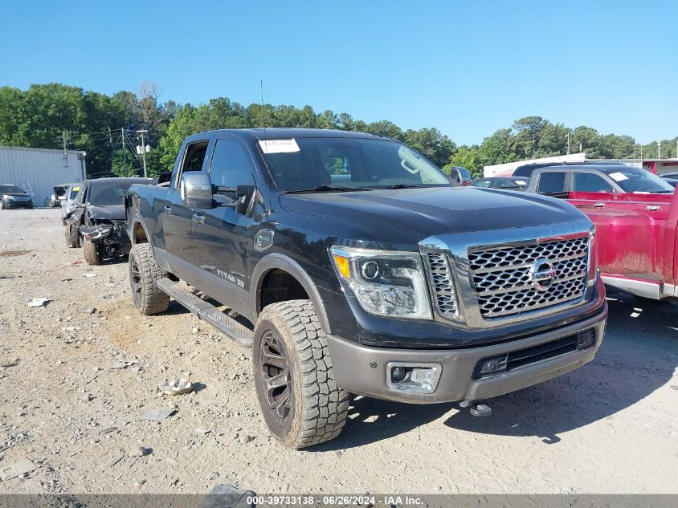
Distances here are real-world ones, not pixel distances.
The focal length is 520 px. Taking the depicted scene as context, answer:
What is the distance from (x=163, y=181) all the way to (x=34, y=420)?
343 cm

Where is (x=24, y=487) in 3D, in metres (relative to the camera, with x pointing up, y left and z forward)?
(-1.25, 1.68, 2.75)

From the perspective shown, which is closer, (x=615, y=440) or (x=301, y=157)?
(x=615, y=440)

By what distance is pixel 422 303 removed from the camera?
2.53 metres

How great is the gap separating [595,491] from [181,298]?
3.65 metres

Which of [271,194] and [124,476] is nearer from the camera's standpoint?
[124,476]

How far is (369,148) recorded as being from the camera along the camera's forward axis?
4.35 meters

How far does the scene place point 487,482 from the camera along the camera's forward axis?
276cm

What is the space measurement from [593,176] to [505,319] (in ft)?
21.6

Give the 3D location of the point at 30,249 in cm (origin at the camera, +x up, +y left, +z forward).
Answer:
(12, 766, 1278)

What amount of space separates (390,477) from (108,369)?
9.37ft

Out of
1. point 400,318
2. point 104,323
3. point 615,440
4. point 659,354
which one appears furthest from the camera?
point 104,323

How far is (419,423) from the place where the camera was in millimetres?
3469

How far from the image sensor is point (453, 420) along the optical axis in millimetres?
3516

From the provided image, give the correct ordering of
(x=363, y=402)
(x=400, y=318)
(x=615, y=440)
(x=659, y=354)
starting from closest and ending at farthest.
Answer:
(x=400, y=318), (x=615, y=440), (x=363, y=402), (x=659, y=354)

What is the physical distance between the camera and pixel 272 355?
321cm

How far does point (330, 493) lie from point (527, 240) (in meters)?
1.68

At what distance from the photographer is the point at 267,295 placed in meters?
3.55

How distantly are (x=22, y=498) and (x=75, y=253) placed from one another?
1033 cm

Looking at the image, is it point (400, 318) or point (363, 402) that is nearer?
point (400, 318)

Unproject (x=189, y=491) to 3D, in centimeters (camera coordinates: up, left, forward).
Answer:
(-126, 79, 272)

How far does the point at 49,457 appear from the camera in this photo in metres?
3.07

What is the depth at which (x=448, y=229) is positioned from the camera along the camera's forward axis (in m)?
2.62
